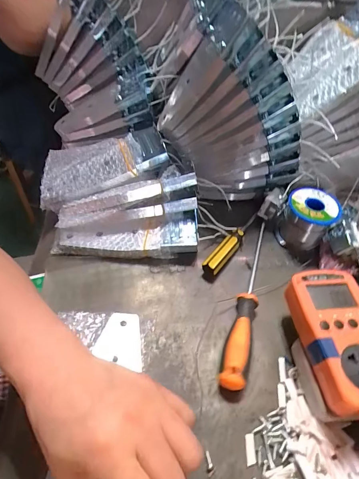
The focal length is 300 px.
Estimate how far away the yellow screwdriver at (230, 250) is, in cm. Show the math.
Opposite edges: (255, 213), (203, 278)
Physical size across the view ≈ 11.0 cm
Size in the image = √((255 − 203)² + (278 − 213)²) = 83 px
Distance = focal length × physical size ÷ size in the image = 300 × 11.0 ÷ 83 = 39.8 cm
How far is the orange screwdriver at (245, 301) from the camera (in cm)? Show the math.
Opposite edges: (263, 221), (237, 392)
Physical size across the view ≈ 20.1 cm
Size in the image = √((263 − 237)² + (392 − 221)²) = 173 px
Distance = focal length × physical size ÷ size in the image = 300 × 20.1 ÷ 173 = 34.9 cm
